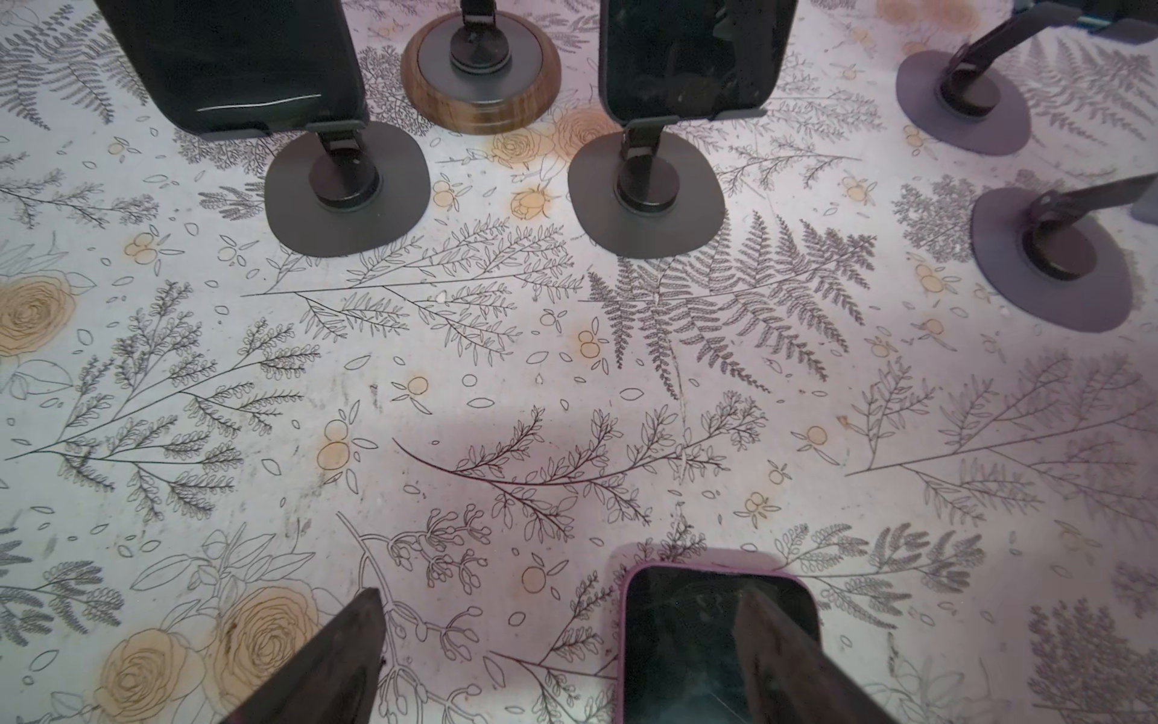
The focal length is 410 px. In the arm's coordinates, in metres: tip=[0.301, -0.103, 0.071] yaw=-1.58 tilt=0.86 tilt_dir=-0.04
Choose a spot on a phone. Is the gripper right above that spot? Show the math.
Phone: at (243, 69)
Spot straight below the gripper: (552, 592)
Offset right in the picture ≈ -0.111 m
Offset up in the picture ≈ 0.161 m
Picture right, in the arm's axes = (cos(yaw), sin(yaw)) = (cos(-1.58), sin(-1.58)) = (-0.009, -1.000)
Picture up, in the arm's axes = (-sin(yaw), cos(yaw)) = (1.000, -0.009)
Move = offset right × picture right + offset up × picture up = -0.111 × (-0.009, -1.000) + 0.161 × (1.000, -0.009) = (0.162, 0.110) m
Goal = tip + move = (0.301, -0.103) + (0.162, 0.110) = (0.463, 0.007) m
Length of the move = √(0.162² + 0.110²) = 0.196 m
Lined up (within 0.02 m)? 0.196 ≥ 0.02, so no
